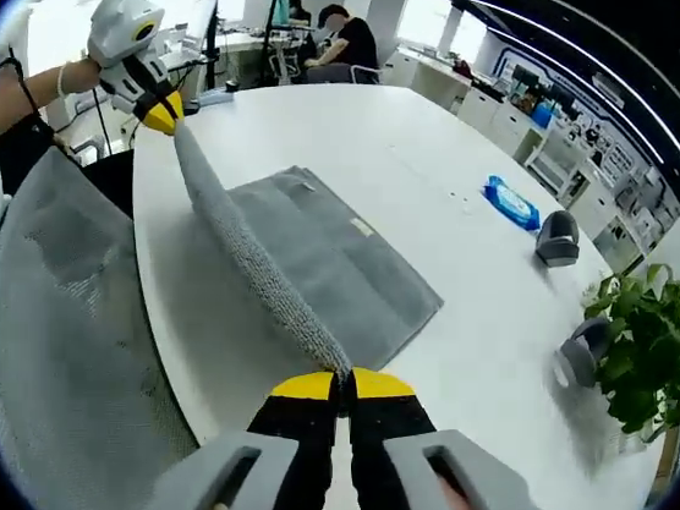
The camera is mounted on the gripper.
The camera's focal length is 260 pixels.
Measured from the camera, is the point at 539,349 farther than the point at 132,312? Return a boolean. True
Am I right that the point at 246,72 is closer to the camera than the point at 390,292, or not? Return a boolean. False
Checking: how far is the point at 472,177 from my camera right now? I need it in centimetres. 59.9 cm.
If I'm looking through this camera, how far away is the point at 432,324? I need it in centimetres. 31.7 cm.
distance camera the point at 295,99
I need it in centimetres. 68.3 cm.
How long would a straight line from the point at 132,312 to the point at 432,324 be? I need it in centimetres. 38.7 cm.
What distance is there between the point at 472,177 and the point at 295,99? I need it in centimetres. 56.4 cm.
